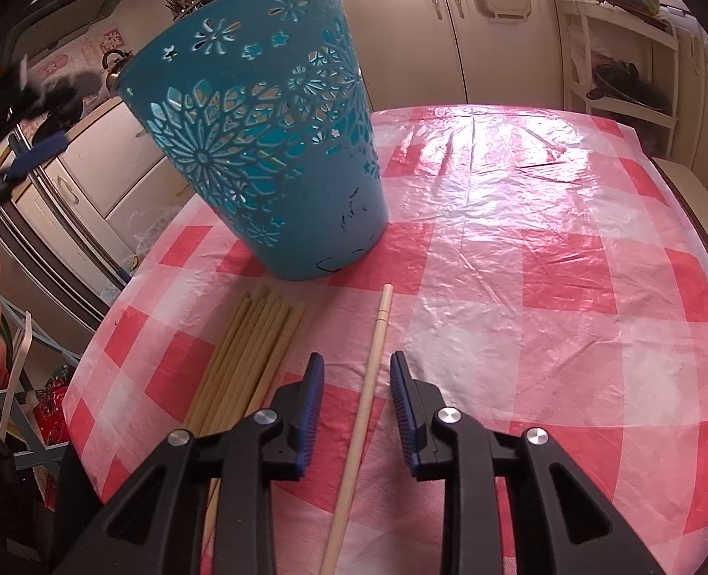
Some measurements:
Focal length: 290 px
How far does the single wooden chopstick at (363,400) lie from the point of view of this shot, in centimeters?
About 12.3 centimeters from the camera.
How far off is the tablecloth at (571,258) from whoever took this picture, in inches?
Maybe 5.1 inches.
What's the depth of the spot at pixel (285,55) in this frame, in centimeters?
8.2 centimeters.
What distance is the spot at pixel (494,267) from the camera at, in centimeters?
It's about 14.4 centimeters away.
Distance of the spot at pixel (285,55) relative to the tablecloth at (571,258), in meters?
About 0.171 meters apart.
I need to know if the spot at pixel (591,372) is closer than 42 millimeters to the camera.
no
